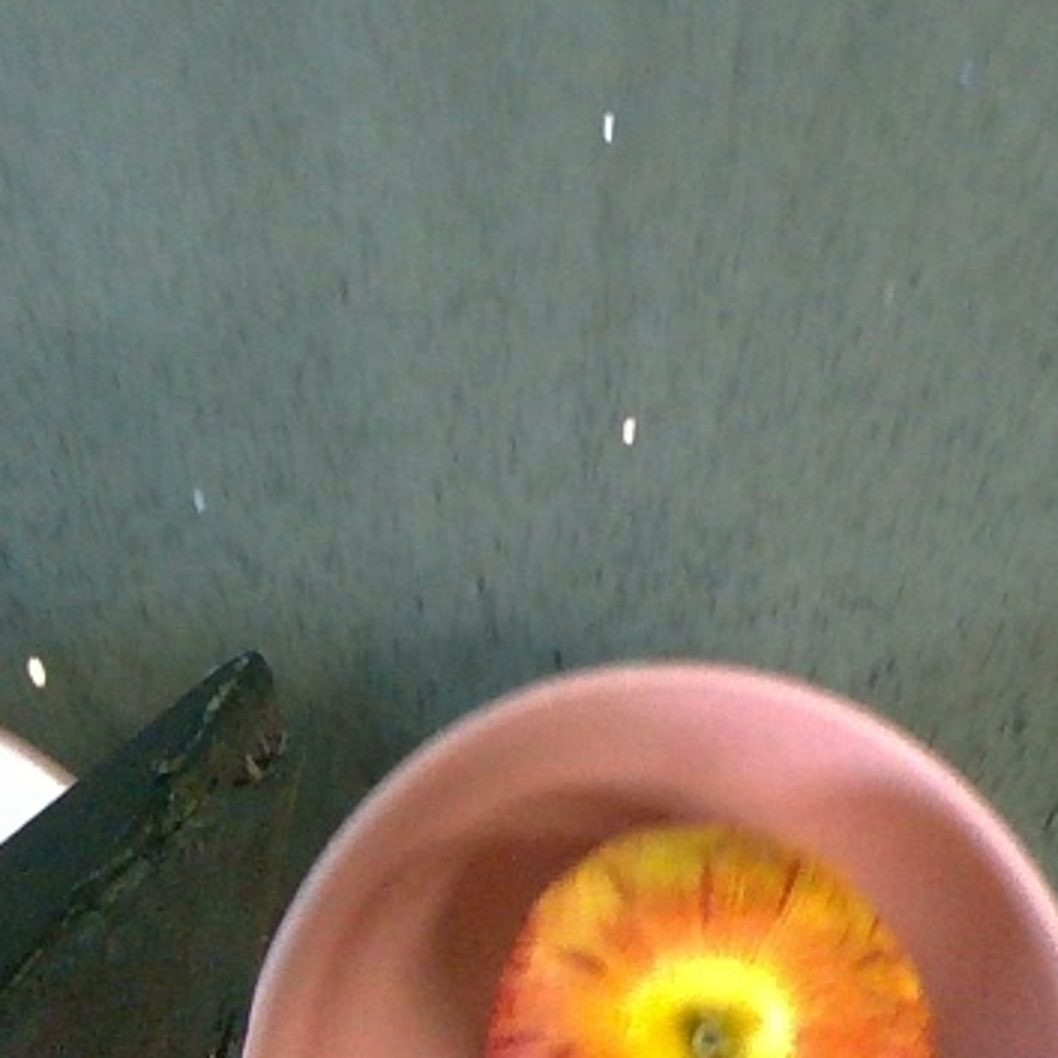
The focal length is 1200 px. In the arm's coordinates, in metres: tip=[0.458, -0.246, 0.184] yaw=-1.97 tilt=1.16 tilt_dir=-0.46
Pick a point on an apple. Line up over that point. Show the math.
Apple: pixel (711, 1026)
Spot straight below the gripper: (621, 923)
Error right in the picture ≈ 0.013 m
Error up in the picture ≈ -0.013 m
Picture right, in the arm's axes = (cos(yaw), sin(yaw)) = (cos(-1.97), sin(-1.97)) = (-0.389, -0.921)
Picture up, in the arm's axes = (-sin(yaw), cos(yaw)) = (0.921, -0.389)
Move = error right × picture right + error up × picture up = 0.013 × (-0.389, -0.921) + (-0.013) × (0.921, -0.389) = (-0.017, -0.007) m
New position = tip + move = (0.458, -0.246) + (-0.017, -0.007) = (0.441, -0.253) m
Distance to move = √((-0.017)² + (-0.007)²) = 0.018 m
Lined up to begin with (within 0.02 m)? 0.018 < 0.02, so yes
